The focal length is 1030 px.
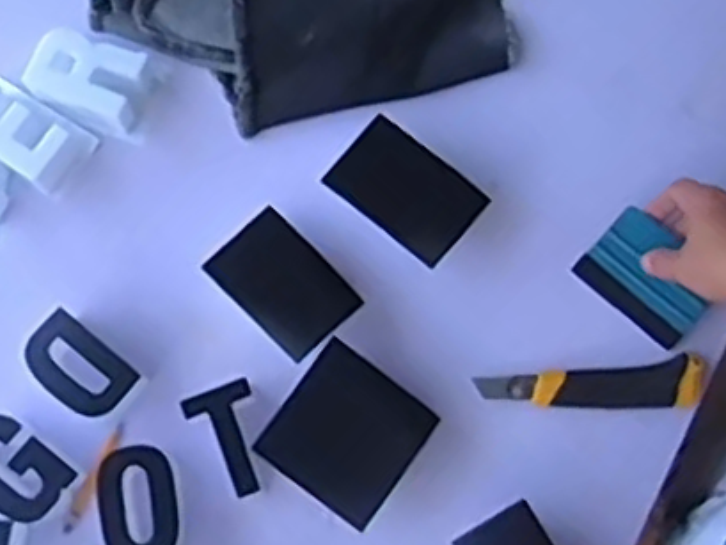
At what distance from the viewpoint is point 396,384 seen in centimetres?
76.4

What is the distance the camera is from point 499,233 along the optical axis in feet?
2.687

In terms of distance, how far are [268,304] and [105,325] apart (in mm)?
141

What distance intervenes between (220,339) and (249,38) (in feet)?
0.815

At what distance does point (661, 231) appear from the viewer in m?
0.801

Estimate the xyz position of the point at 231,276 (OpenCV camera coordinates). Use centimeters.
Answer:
(-9.7, 0.3, 75.8)

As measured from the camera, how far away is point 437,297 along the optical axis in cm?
80.2

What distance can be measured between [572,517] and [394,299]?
210mm

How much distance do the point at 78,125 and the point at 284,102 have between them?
0.542ft

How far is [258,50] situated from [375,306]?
232mm

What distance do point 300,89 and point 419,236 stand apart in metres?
0.164

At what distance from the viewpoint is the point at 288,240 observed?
0.774 meters

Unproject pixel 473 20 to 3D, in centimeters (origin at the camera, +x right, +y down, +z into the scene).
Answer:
(9.0, -20.5, 84.7)

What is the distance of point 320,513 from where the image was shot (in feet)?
2.467

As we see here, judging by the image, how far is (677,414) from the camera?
770 millimetres

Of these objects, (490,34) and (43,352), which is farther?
(490,34)

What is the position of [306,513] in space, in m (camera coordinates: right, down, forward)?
(-0.042, 0.178, 0.753)

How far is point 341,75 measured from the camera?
0.846m

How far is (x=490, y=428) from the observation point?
0.777 metres
